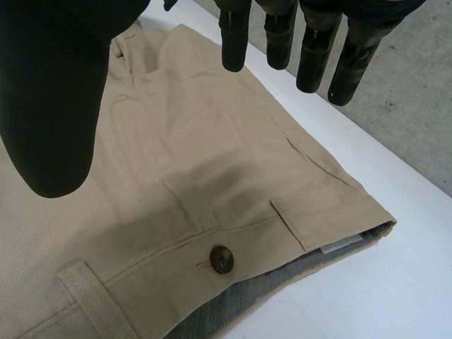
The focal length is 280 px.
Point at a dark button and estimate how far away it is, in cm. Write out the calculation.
Position in the image: (222, 258)
Endpoints: (221, 246), (221, 273)
Size in pixels = 273 - 246 = 27 px
True size ≈ 1.8 cm
Distance from the camera = focal length * true size / size in pixels = 280 * 1.8 / 27 = 18.7 cm
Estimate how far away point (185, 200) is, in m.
0.21
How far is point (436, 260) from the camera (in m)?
0.35
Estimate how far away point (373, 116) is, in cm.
63.6
